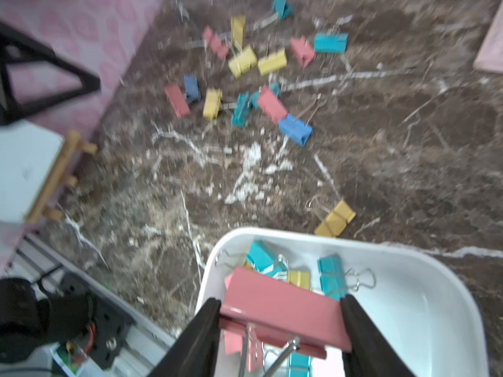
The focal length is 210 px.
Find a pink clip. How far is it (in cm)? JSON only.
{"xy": [210, 37], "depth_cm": 41.1}
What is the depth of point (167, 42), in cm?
54.2
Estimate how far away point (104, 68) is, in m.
0.57
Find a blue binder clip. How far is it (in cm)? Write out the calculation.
Pixel: (292, 126)
Opposite edges: (282, 119), (308, 138)
Size in pixels = √((308 - 282)² + (138 - 119)²) = 32 px
True size ≈ 4.9 cm
Depth = focal length · true size / size in pixels = 210 · 4.9 / 32 = 32.2 cm
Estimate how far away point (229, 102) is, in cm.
40.0
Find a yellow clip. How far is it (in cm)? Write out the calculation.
Pixel: (275, 60)
Opposite edges: (258, 68), (285, 56)
Size in pixels = √((285 - 258)² + (68 - 56)²) = 30 px
True size ≈ 5.1 cm
Depth = focal length · true size / size in pixels = 210 · 5.1 / 30 = 35.7 cm
